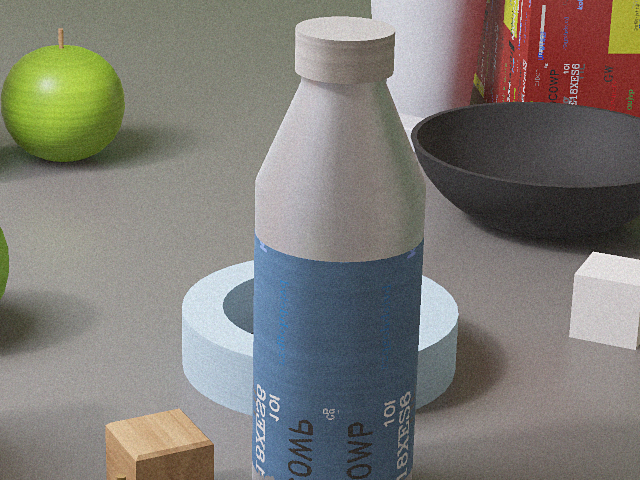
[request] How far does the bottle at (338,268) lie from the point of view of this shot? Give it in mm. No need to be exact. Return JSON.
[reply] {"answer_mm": 503}
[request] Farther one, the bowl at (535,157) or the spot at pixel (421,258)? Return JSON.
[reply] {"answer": "bowl at (535,157)"}
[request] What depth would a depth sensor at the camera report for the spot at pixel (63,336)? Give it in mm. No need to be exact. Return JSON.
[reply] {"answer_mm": 678}
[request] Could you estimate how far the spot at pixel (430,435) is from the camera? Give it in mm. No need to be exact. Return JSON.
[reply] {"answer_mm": 606}
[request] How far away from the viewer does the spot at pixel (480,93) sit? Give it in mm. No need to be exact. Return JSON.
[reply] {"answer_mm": 1019}
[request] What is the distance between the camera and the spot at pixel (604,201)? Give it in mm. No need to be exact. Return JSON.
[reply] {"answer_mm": 753}
